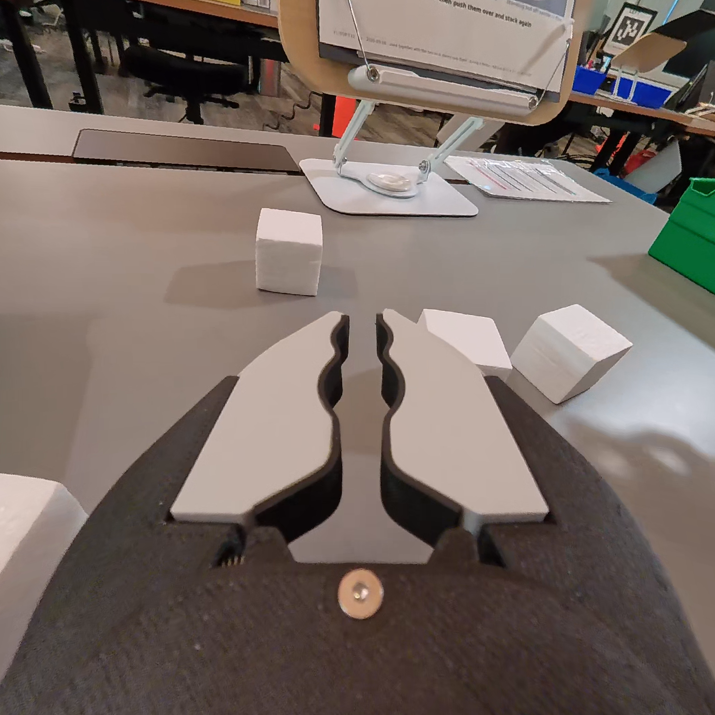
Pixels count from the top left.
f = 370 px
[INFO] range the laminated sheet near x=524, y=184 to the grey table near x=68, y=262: 673 millimetres.
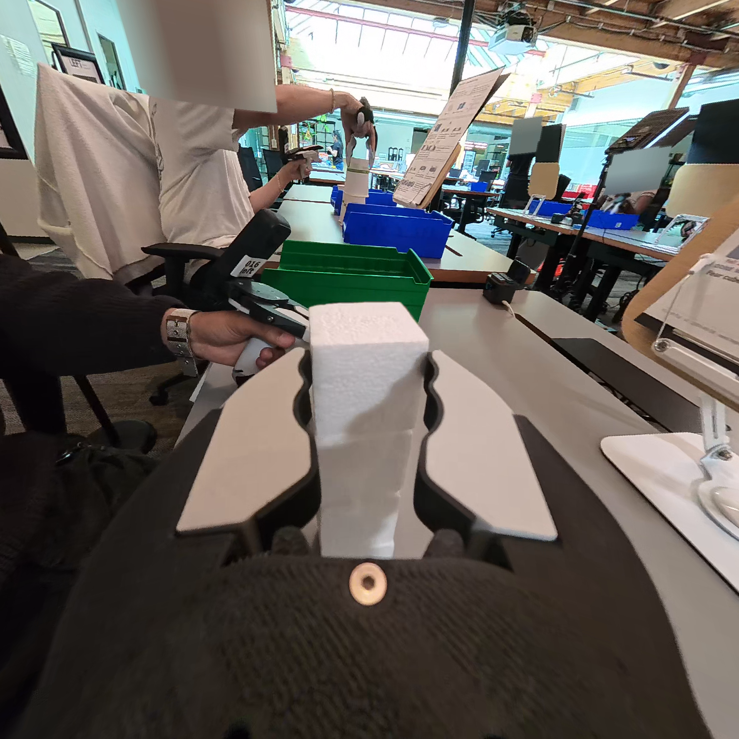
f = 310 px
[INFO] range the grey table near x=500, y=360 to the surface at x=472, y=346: 53 millimetres.
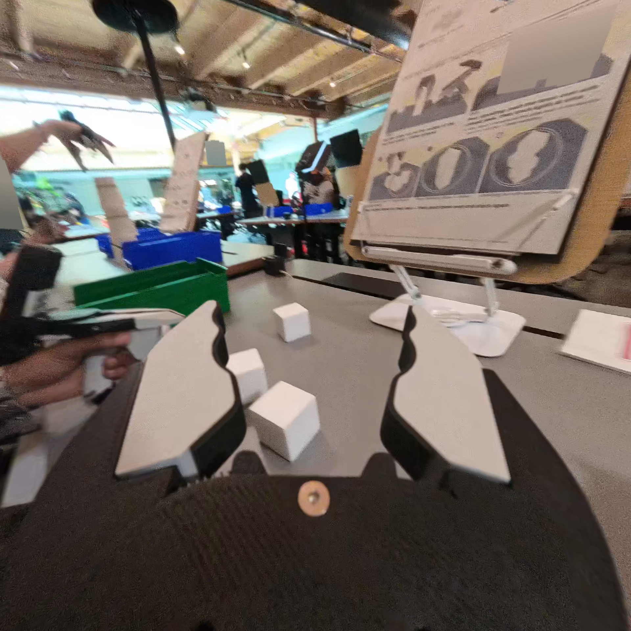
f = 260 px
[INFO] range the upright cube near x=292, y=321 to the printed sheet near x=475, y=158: 346 millimetres.
